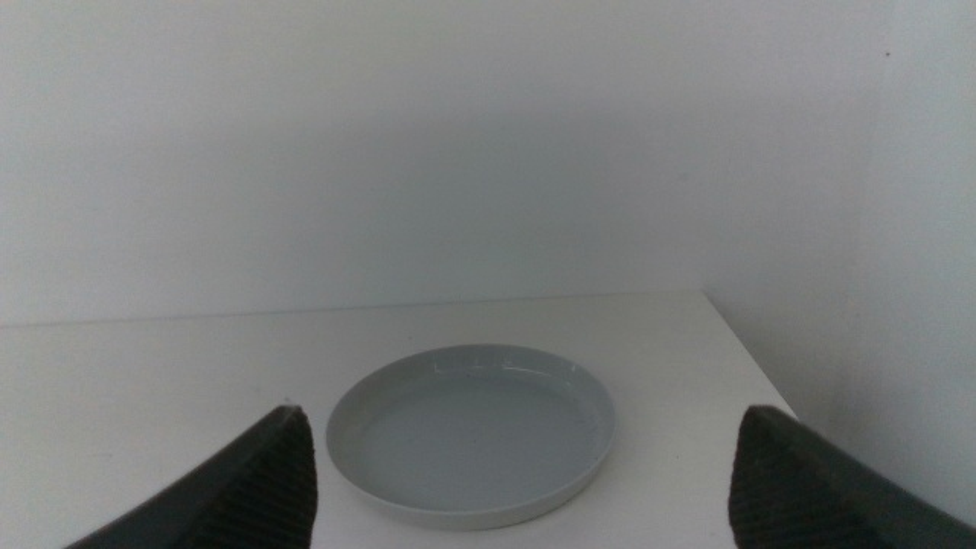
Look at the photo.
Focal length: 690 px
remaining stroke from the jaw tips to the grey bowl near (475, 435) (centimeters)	28.9
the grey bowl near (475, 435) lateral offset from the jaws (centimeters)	1.7 left
